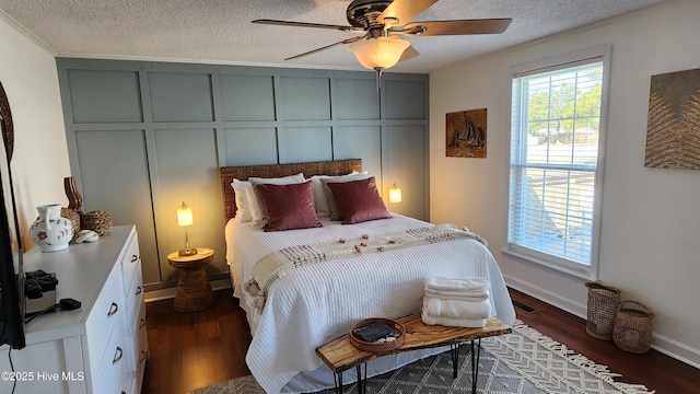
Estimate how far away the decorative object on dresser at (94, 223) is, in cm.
237.3
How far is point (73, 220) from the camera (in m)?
2.27
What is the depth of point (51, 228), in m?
2.03
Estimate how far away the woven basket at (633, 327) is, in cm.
267.8
